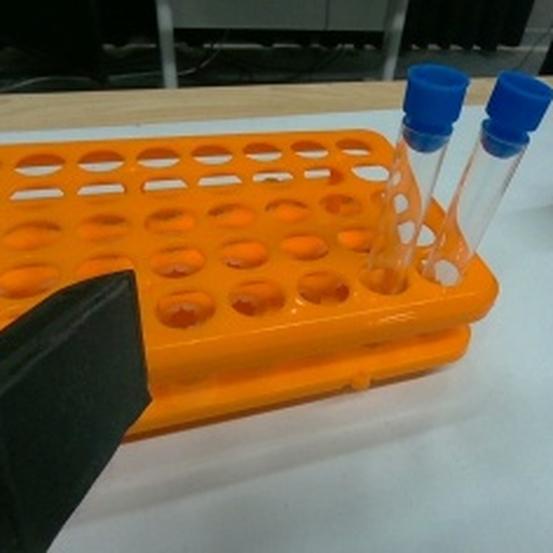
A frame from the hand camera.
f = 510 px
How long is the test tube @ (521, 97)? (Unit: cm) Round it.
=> 7cm.
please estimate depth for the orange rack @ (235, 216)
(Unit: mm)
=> 199mm.
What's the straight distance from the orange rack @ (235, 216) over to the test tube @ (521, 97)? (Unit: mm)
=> 113mm.
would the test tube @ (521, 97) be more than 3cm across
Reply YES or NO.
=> NO.
